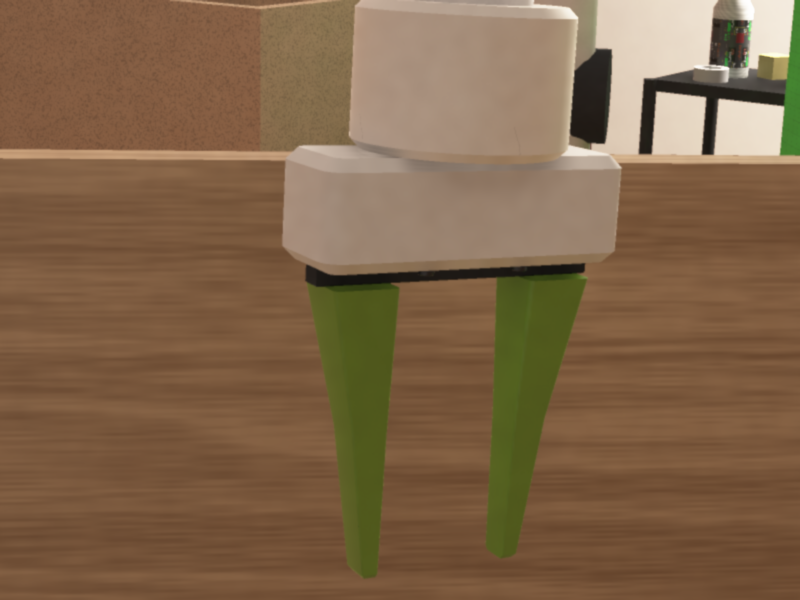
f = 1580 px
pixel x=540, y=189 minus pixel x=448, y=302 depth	-19.2 centimetres
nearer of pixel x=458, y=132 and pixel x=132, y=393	Pixel x=458, y=132
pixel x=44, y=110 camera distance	104.9 centimetres
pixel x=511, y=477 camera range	53.3 centimetres
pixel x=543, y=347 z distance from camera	52.5 centimetres
